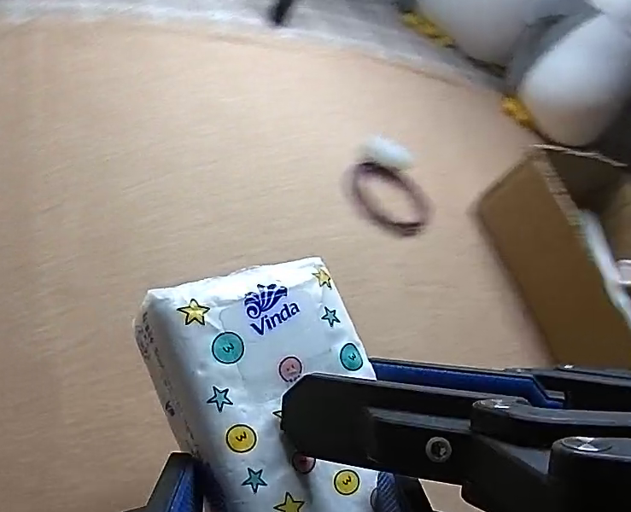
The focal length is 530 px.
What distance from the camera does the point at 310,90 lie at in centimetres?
34.7

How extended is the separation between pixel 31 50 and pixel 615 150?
2.319ft

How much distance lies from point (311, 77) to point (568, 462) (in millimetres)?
334

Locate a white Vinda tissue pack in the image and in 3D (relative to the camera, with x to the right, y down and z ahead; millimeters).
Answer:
(262, 422), at (-11, 36, 110)

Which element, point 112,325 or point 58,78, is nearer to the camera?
point 112,325

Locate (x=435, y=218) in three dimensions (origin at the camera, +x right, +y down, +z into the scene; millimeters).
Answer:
(76, -25, 328)

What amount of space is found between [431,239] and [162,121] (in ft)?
0.557

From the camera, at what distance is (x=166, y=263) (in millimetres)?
219

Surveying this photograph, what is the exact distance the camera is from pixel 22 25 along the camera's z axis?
0.872 feet

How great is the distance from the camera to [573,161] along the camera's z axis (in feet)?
1.146

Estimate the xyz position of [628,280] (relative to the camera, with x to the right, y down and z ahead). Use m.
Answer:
(0.236, 0.011, 0.346)

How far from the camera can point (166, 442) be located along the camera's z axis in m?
0.176

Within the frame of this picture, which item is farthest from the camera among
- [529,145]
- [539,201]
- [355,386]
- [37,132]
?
[529,145]

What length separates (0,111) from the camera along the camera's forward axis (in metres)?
0.223

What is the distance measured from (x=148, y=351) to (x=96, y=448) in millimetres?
76

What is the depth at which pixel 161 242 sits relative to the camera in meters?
0.224

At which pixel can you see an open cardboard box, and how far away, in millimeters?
[569,243], 291 millimeters

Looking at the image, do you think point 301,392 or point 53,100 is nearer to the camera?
point 301,392

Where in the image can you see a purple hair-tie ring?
(390, 200)

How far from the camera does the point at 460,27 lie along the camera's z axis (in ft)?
1.662
